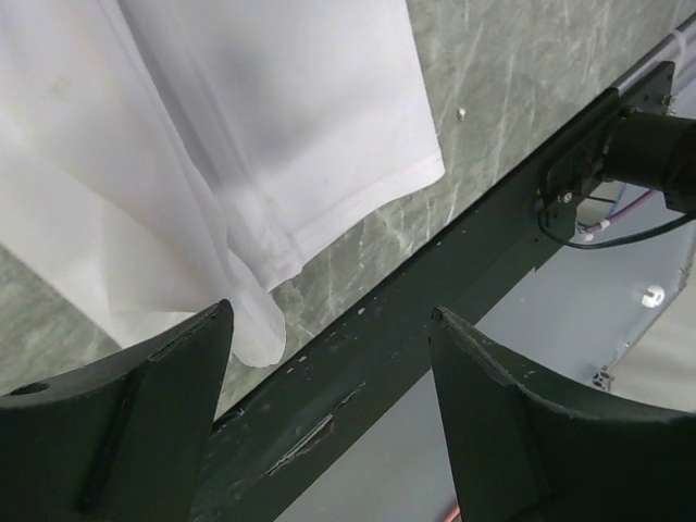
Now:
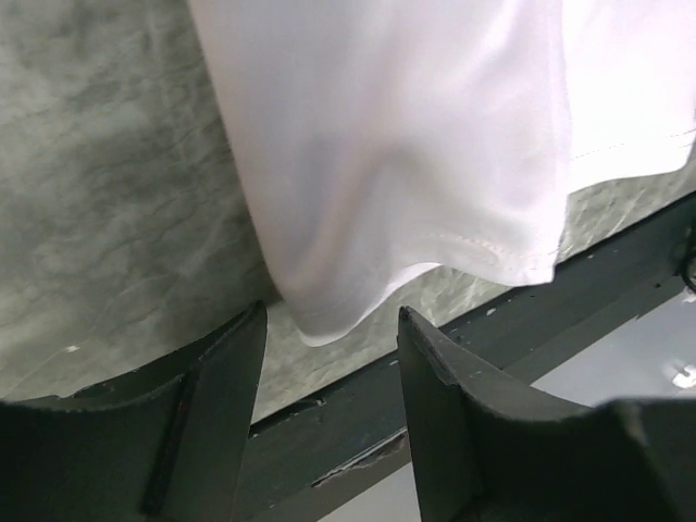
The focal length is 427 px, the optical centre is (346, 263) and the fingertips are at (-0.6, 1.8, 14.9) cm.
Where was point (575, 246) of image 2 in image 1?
[416, 241]
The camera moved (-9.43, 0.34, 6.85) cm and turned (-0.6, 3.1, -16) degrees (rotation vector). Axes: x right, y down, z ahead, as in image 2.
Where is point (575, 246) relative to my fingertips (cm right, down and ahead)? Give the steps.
In image 1: (416, 241)
Lens distortion: small
Corrected for the turn = (416, 241) rotated by (0.6, -3.1, 16) degrees = (397, 254)
Parallax in x = 397 - 575 = -178 px
Pixels from centre = 397 - 346 = 51 px
Depth = (focal length · move right - pixels from centre · move ahead) / parallax = (427 · (-9.43) - 51 · 6.85) / (-178) = (-4026.61 - 349.35) / (-178) = -4375.96 / (-178) = 24.6 cm
Right of the camera = (x - centre x) · depth / focal length = (575 - 346) · 24.6 / 427 = 13.2 cm
Down from the camera = (y - centre y) · depth / focal length = (246 - 263) · 24.6 / 427 = -1.0 cm
From the fingertips = (right, down, depth) - fingertips = (13.2, -1.0, 24.6) - (-0.6, 1.8, 14.9) = (13.8, -2.8, 9.7) cm
If I closed now, would that point be between the fingertips? no
